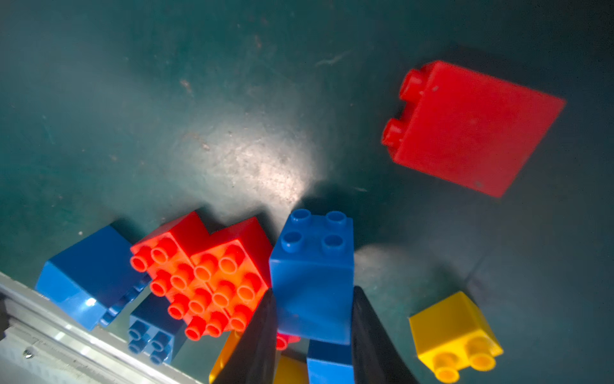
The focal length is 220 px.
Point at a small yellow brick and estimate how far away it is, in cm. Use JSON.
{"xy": [455, 332], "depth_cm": 9.9}
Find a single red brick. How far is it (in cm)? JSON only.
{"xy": [472, 129], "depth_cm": 7.0}
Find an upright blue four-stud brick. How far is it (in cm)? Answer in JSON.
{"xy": [312, 265], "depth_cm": 8.1}
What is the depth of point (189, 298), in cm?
12.1
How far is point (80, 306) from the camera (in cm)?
11.8
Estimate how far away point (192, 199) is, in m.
0.121
